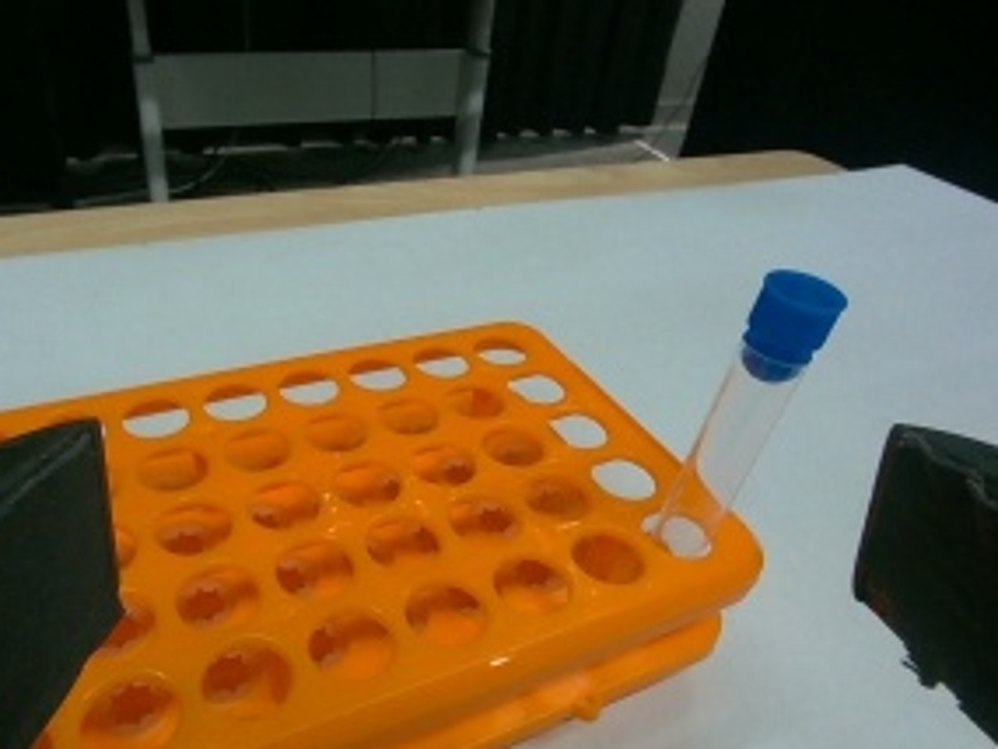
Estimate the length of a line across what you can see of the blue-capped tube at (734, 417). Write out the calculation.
Actual size: about 7.2 cm
Edge pixels: (664, 544), (813, 278)
Apparent size = sqrt((813 - 664)^2 + (544 - 278)^2) = 305 px
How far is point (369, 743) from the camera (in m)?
0.16
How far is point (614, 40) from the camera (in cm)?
239.4
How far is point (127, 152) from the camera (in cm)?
208.6
